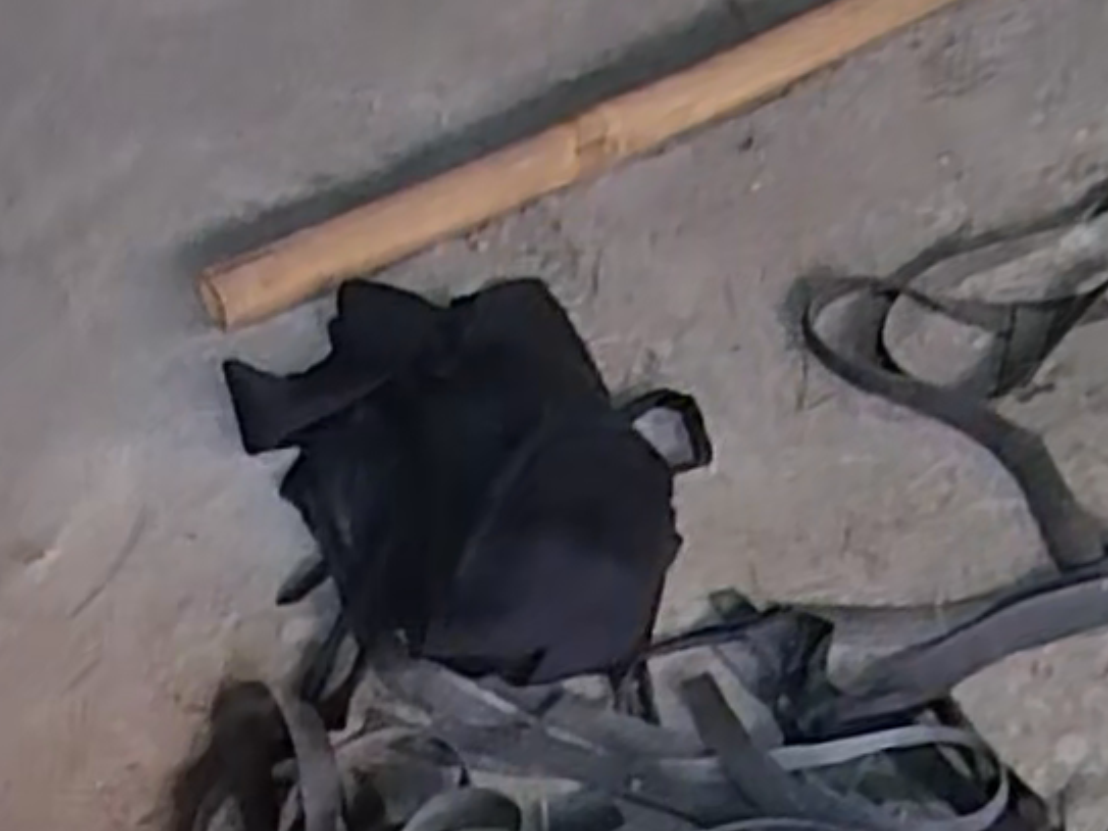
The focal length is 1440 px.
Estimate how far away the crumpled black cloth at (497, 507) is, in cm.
58.4
